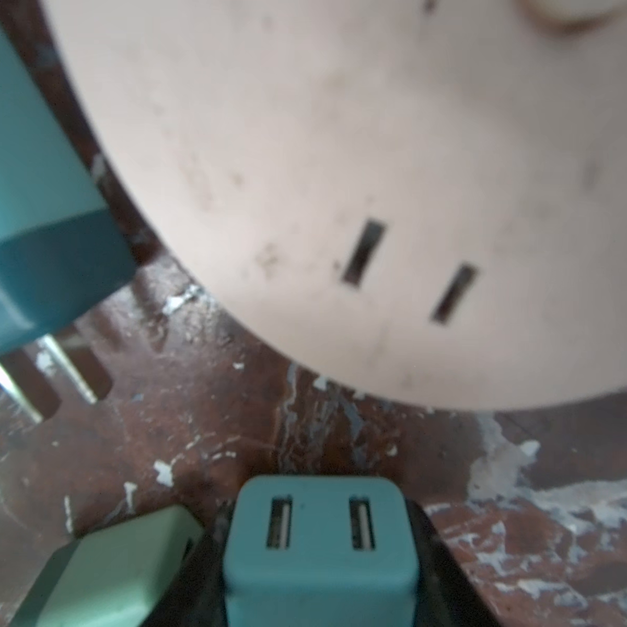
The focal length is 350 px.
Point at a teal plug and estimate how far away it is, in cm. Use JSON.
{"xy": [319, 556], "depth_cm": 7.2}
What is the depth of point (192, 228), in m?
0.041
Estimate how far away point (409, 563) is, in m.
0.071
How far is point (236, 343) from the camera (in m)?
0.081
